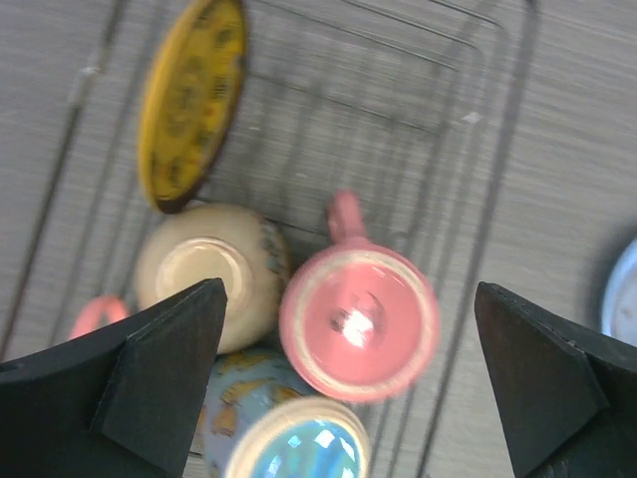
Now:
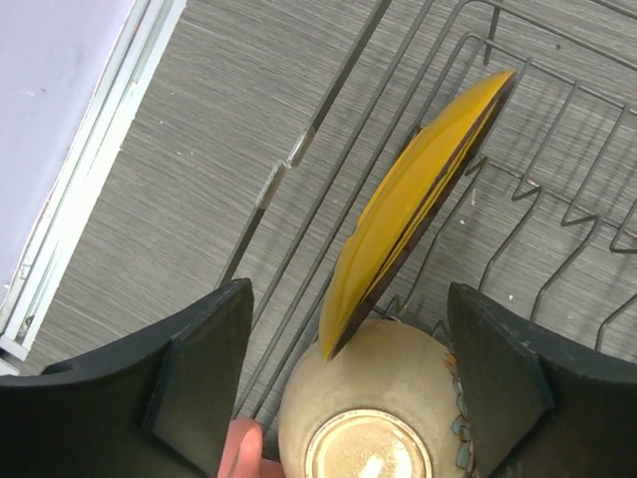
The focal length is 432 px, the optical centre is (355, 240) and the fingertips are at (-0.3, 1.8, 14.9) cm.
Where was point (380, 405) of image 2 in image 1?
[208, 235]
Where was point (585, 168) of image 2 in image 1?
[330, 75]
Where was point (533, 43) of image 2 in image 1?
out of view
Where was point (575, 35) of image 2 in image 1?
out of view
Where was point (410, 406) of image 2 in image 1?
[229, 236]
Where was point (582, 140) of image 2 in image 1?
[322, 56]
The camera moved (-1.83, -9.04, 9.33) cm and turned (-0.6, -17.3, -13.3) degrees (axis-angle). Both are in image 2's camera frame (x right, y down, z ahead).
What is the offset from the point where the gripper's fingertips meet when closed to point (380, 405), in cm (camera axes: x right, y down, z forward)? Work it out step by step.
In image 1: (208, 235)
Lens distortion: small
Without the rotation = (208, 235) rotated by (0.6, 17.3, 13.3) degrees = (348, 214)
Parallax in y = 214 - 405 = -191 px
Pixels from centre = 214 - 240 = -26 px
Depth = (focal length * move down - pixels from centre * move ahead) / parallax = (432 * (-9.04) - (-26) * 9.33) / (-191) = (-3905.28 - (-242.58)) / (-191) = -3662.7 / (-191) = 19.2 cm
Right of the camera = (x - centre x) * depth / focal length = (380 - 355) * 19.2 / 432 = 1.1 cm
Down from the camera = (y - centre y) * depth / focal length = (405 - 240) * 19.2 / 432 = 7.3 cm
From the fingertips = (right, down, depth) - fingertips = (1.1, 7.3, 19.2) - (-0.3, 1.8, 14.9) = (1.4, 5.5, 4.3) cm
Would the fingertips close on that exact spot? no
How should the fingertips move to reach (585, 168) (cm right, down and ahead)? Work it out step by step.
In image 1: (330, 75)
Lens distortion: small
Without the rotation = (330, 75) rotated by (0.6, 17.3, 13.3) degrees = (503, 77)
Parallax in y = 77 - 168 = -91 px
Pixels from centre = 77 - 240 = -163 px
Depth = (focal length * move down - pixels from centre * move ahead) / parallax = (432 * (-9.04) - (-163) * 9.33) / (-91) = (-3905.28 - (-1520.79)) / (-91) = -2384.49 / (-91) = 26.2 cm
Right of the camera ≈ 14.0 cm
Down from the camera ≈ -4.5 cm
From the fingertips = (right, down, depth) - fingertips = (14.0, -4.5, 26.2) - (-0.3, 1.8, 14.9) = (14.3, -6.3, 11.3) cm
Would the fingertips close on that exact spot? no
